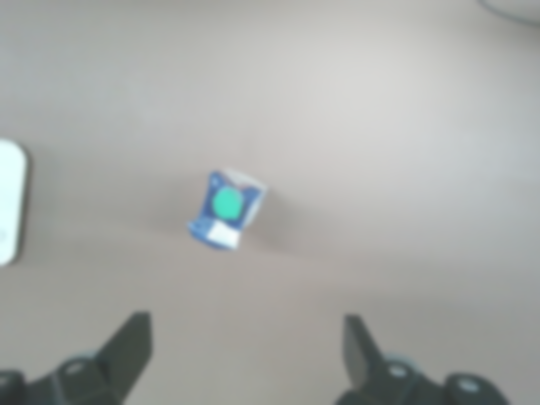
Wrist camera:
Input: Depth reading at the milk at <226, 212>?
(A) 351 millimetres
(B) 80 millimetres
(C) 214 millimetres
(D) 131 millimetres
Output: A
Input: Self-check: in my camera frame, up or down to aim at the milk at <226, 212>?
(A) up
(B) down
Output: A
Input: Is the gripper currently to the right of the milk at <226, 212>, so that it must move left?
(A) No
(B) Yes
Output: B
